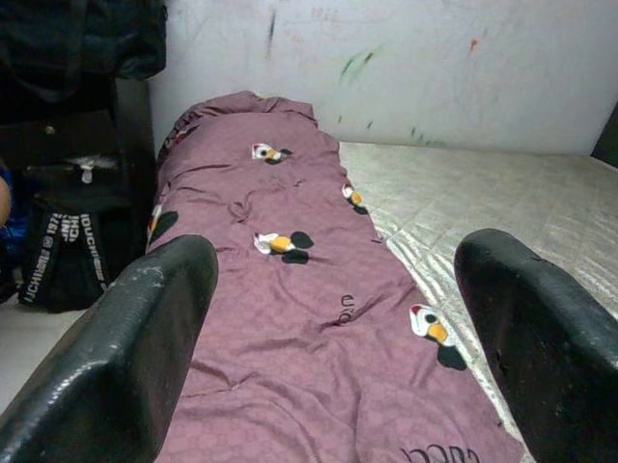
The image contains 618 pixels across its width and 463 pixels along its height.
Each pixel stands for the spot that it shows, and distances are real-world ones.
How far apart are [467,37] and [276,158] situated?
846 mm

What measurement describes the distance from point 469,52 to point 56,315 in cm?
158.5

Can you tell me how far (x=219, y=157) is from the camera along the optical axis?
1073mm

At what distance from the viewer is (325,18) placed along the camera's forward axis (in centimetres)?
128.3

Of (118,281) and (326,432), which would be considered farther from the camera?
(326,432)

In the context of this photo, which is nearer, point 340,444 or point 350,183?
point 340,444

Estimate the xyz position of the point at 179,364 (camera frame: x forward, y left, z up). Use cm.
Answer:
(8.0, 2.7, -2.7)

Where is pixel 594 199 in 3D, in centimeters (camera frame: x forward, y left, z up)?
(129.9, -93.6, 10.2)

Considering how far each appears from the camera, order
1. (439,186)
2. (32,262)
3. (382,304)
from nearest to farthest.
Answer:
1. (382,304)
2. (32,262)
3. (439,186)

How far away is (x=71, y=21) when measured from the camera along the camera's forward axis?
2.697 ft

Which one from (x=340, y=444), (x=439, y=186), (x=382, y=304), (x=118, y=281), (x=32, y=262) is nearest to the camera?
(x=118, y=281)

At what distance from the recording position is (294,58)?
1.323m

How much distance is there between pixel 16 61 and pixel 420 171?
111.0cm

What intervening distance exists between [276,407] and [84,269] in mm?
810

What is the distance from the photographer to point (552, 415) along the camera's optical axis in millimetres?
65

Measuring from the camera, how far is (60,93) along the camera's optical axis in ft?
2.920

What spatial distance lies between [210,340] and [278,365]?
0.106 metres

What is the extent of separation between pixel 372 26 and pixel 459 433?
127.1 cm

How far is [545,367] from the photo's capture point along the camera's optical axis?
6.6 centimetres

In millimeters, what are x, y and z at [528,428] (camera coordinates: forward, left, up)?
(72, -40, -37)

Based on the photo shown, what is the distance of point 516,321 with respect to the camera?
0.244 feet

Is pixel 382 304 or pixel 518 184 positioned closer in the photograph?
pixel 382 304

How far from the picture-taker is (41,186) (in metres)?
1.017
